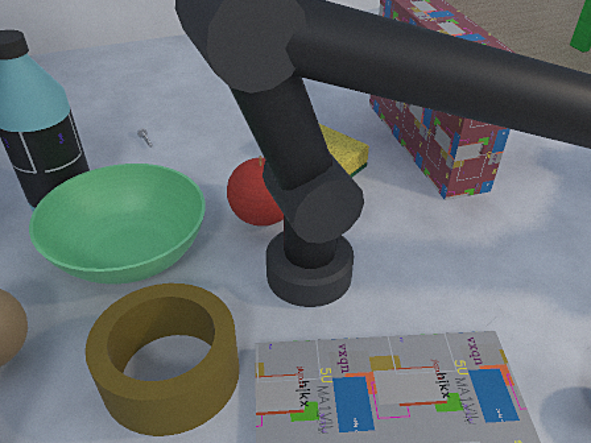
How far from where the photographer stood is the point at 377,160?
652 millimetres

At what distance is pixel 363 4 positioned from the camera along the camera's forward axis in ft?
3.340

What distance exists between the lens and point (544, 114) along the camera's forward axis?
34.1cm

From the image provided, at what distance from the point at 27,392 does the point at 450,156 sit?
442 mm

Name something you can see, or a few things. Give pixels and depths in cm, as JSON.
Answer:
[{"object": "bowl", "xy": [119, 222], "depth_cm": 55.2}, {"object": "book", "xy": [392, 429], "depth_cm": 37.6}]

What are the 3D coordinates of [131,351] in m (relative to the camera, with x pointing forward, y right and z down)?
(0.433, -0.131, 0.104)

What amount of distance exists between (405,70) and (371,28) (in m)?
0.031

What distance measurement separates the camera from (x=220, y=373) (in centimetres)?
37.7

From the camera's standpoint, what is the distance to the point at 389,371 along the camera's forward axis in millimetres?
413

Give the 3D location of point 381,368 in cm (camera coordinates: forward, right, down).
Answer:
(41.5, 6.7, 11.5)

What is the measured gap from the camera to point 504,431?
373 mm

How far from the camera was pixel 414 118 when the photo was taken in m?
0.629

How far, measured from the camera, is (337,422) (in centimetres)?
38.0
